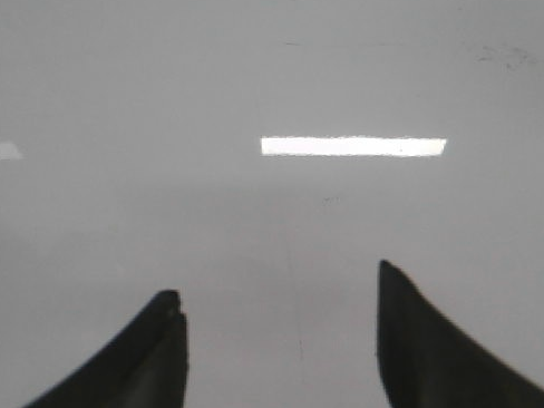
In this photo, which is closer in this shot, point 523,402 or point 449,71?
point 523,402

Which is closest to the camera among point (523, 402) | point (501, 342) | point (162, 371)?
point (523, 402)

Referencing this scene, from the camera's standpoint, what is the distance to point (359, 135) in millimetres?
352

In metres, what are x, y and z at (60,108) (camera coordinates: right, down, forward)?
(-0.139, -0.063, 0.361)

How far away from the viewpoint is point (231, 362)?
35.5cm

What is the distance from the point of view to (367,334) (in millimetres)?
351

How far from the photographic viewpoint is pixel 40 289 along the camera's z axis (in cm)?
36.2

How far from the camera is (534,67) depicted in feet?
1.14

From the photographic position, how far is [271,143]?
0.35 metres

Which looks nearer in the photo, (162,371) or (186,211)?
(162,371)

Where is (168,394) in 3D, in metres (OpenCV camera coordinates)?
(-0.019, 0.034, 0.102)

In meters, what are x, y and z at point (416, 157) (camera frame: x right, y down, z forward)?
(0.092, -0.030, 0.350)

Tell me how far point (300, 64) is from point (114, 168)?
0.457 feet

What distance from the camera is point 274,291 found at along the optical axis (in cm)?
35.4

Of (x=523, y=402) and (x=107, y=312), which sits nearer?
(x=523, y=402)

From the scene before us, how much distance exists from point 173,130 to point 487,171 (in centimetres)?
20.3

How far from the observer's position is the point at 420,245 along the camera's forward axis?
1.151ft

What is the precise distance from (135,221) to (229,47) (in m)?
0.13

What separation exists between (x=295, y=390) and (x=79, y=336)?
14.2 centimetres

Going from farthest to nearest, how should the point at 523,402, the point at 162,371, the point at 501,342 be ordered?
the point at 501,342
the point at 162,371
the point at 523,402

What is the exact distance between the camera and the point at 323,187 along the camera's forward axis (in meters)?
0.35

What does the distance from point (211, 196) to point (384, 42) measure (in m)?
0.15

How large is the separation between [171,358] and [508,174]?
0.30 metres
